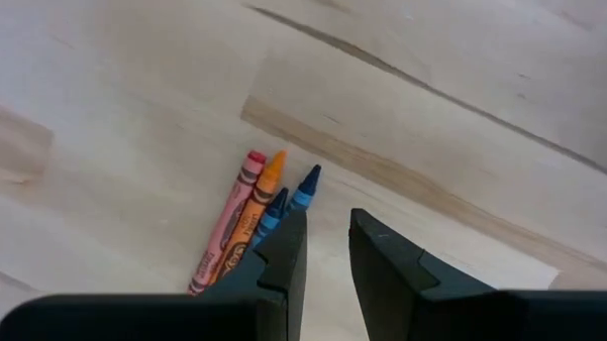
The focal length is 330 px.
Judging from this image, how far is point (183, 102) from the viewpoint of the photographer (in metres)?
0.145

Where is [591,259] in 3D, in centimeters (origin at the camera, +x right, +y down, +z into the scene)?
(12.1, 3.8, 13.7)

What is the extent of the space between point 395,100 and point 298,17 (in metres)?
0.052

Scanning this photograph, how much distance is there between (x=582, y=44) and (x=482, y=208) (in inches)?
2.82

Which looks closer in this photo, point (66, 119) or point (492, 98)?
point (492, 98)

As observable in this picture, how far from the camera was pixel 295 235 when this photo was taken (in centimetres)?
8.3

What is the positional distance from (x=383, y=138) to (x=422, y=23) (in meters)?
0.047

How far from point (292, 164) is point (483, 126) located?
80 mm

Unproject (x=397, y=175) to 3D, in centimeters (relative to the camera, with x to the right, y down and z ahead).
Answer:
(4.0, 0.2, 14.0)

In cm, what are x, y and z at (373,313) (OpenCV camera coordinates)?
(1.8, 3.7, 8.4)

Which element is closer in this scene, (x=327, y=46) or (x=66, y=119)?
(x=327, y=46)

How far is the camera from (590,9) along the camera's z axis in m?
0.120

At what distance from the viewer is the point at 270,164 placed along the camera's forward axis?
5.56 inches

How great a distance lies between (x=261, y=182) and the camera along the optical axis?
5.57 inches

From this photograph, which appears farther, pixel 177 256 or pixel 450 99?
pixel 177 256

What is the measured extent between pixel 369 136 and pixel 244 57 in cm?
6.2

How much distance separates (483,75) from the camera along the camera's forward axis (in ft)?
0.423

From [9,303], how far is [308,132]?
0.190 metres

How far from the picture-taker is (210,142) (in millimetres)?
147

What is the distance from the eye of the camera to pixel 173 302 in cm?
3.4

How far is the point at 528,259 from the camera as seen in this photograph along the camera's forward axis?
0.140 m
